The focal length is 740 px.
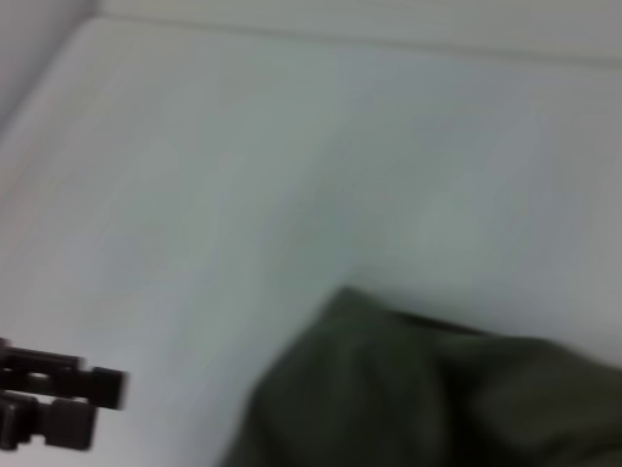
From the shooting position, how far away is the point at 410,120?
0.483 metres

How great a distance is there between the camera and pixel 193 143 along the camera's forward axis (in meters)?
0.592

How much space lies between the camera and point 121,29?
0.750 metres

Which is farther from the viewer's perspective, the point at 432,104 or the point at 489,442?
the point at 432,104

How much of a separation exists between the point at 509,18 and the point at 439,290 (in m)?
0.196

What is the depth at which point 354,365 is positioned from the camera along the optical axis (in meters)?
0.391

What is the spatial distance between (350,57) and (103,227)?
238 mm

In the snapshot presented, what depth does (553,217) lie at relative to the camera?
393 mm

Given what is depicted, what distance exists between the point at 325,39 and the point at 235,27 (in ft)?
0.353

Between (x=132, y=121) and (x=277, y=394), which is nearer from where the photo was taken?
(x=277, y=394)

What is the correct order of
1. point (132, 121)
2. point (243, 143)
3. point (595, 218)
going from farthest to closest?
point (132, 121) → point (243, 143) → point (595, 218)

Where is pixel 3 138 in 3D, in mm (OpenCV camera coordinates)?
(-318, -98, 769)

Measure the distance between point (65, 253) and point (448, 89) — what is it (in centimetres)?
33.4

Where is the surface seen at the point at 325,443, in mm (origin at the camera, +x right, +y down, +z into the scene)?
(7, 107, 375)

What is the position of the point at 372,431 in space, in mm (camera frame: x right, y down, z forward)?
(31, 98, 366)

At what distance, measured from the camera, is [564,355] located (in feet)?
1.097

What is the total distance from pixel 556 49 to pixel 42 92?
0.539m

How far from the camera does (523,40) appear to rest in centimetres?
46.9

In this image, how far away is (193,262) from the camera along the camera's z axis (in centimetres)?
52.0

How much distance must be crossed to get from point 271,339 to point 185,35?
35.0 centimetres

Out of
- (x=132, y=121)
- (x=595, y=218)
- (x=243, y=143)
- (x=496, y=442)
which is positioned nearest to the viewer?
(x=496, y=442)

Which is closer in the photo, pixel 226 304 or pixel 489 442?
pixel 489 442

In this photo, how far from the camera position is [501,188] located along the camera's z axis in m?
0.419
